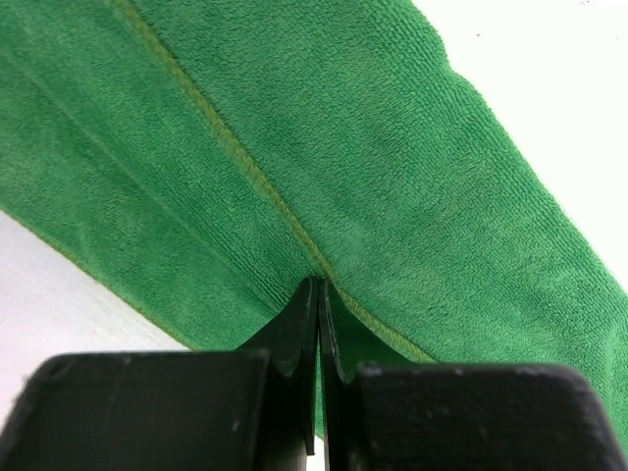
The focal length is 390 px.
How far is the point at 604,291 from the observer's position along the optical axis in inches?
6.41

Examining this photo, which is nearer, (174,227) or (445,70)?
(445,70)

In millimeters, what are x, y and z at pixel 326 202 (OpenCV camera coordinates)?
(2, -15, 149)

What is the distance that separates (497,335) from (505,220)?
5.7 cm

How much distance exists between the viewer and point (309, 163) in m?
0.142

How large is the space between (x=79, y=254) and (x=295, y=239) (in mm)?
89

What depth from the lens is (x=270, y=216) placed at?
15.4 centimetres

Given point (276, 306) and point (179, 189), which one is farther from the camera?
point (276, 306)

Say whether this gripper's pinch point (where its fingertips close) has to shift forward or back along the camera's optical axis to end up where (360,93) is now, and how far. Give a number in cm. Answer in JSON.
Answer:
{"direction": "back", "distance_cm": 2.2}

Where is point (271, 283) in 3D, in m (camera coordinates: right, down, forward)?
(-0.022, 0.018, 0.167)

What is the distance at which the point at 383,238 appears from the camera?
0.155 meters

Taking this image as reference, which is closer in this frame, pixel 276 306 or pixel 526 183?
pixel 526 183

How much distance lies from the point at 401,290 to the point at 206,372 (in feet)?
0.458

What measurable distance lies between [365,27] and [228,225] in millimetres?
87

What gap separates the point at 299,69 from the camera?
0.125m

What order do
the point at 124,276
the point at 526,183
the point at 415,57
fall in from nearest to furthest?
the point at 415,57, the point at 526,183, the point at 124,276

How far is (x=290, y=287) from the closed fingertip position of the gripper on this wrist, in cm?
2.1

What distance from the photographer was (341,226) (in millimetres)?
154

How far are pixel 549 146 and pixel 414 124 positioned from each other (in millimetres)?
51

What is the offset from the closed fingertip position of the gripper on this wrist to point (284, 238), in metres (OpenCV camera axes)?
(-0.014, -0.019, 0.008)

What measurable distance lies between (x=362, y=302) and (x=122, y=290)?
0.104 metres

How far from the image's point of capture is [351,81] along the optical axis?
0.413ft

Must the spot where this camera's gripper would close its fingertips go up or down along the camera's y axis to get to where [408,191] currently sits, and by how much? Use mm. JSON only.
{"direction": "up", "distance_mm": 37}

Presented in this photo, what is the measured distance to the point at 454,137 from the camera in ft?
0.439

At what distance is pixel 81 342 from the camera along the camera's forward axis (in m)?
0.176

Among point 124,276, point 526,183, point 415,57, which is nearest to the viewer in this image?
point 415,57

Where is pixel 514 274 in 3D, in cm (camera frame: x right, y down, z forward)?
(8.1, 1.4, 16.2)
